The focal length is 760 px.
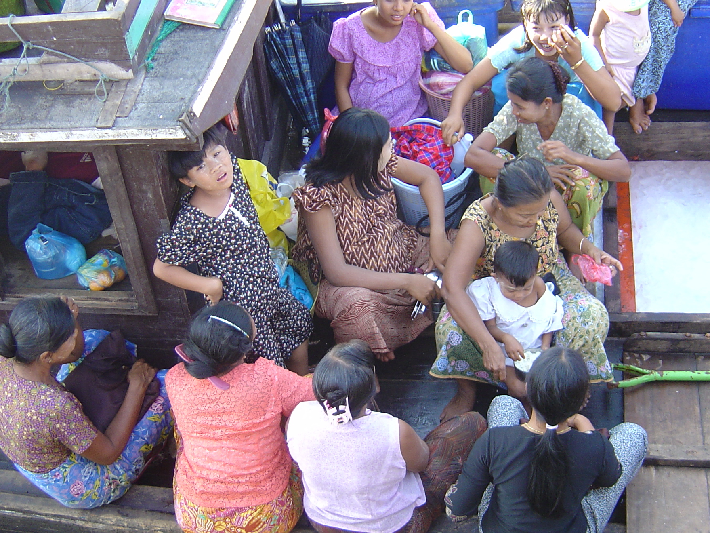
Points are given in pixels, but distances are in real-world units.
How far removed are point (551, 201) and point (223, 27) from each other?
1.60 meters

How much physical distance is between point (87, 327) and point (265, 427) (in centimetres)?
122

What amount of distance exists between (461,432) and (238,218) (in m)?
1.25

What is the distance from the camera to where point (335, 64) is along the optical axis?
4.49m

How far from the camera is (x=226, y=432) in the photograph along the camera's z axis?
278 centimetres

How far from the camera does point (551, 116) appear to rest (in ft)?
11.8

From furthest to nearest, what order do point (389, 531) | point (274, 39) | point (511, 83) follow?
point (274, 39)
point (511, 83)
point (389, 531)

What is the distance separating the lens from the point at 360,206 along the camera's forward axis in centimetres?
351

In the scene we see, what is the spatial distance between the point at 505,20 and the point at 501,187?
8.47 feet

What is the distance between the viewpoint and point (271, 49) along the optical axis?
13.8 feet

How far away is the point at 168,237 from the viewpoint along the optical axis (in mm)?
2966

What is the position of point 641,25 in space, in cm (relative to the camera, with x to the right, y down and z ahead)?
(152, -128, 403)

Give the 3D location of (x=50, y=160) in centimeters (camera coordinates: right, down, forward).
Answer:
(-149, -52, 373)

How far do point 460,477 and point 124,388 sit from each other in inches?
58.5

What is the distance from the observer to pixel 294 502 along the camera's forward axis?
3015 mm

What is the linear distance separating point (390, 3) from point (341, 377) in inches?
85.7

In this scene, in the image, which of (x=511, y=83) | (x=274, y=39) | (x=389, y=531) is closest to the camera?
(x=389, y=531)

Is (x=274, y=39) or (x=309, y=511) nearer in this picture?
(x=309, y=511)

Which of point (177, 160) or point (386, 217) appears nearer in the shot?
point (177, 160)

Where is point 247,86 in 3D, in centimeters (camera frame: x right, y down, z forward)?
(-55, -92, 389)

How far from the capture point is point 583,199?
367 centimetres

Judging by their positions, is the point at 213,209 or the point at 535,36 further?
the point at 535,36

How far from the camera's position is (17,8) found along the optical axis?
2780mm
